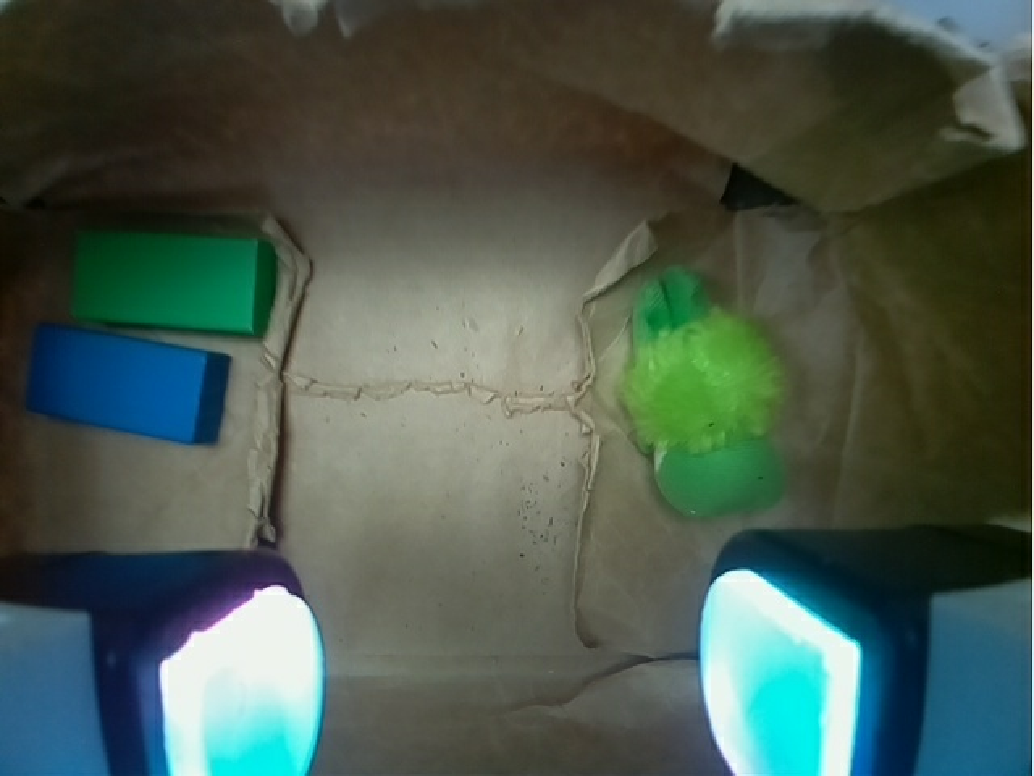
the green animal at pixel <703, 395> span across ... 4.7 cm
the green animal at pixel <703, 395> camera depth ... 15.0 cm
